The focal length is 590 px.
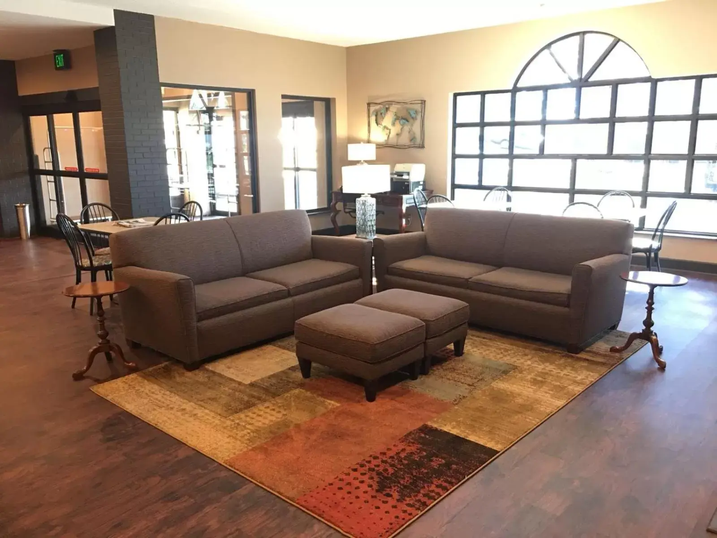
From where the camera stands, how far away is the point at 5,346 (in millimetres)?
4203

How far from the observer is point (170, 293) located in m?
3.58

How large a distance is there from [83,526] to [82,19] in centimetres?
546

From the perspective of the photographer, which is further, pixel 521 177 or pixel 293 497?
pixel 521 177

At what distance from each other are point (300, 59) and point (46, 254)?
4.27 meters

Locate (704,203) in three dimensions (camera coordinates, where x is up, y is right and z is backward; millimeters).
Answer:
(694, 3654, -6191)

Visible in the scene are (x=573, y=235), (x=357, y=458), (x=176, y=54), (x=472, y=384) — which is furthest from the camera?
(x=176, y=54)

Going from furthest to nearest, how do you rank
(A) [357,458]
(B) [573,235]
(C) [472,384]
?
(B) [573,235]
(C) [472,384]
(A) [357,458]

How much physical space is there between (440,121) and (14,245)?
6.25 m

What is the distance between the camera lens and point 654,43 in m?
6.09

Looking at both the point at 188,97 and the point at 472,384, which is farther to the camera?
the point at 188,97

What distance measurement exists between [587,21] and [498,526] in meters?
5.99

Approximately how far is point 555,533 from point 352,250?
116 inches

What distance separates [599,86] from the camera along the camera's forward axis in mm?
6625

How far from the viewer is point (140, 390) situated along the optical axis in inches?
134

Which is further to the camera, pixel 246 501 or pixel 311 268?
pixel 311 268

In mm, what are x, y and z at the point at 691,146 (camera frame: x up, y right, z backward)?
(1283, 3488, -6133)

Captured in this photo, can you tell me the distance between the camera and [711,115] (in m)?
5.95

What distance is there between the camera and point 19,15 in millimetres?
5699

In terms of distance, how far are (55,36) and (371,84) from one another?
13.4ft

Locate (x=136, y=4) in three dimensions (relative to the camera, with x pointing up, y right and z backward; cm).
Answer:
(268, -225, -594)

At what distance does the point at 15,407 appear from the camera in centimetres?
321

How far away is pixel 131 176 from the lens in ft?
21.6
